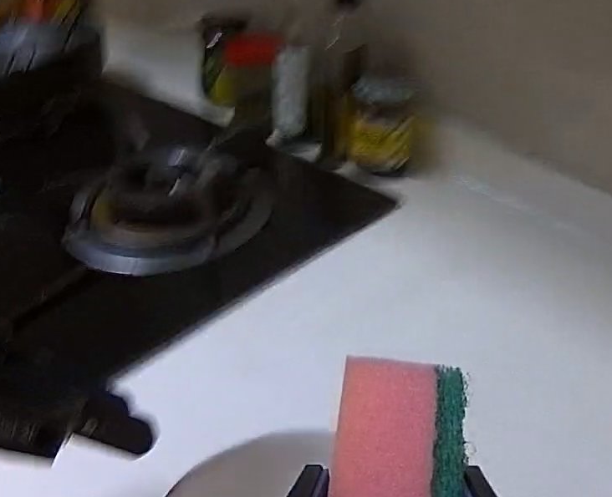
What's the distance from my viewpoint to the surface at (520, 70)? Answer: 0.558 metres, roughly.
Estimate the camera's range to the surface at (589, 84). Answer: Close to 0.512 metres.
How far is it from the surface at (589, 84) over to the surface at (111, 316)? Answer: roughly 0.451 metres
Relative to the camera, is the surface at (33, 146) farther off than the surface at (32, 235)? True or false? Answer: true
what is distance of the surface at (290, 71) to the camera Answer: About 0.656 metres.
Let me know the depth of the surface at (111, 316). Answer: I'd say 0.467 metres.
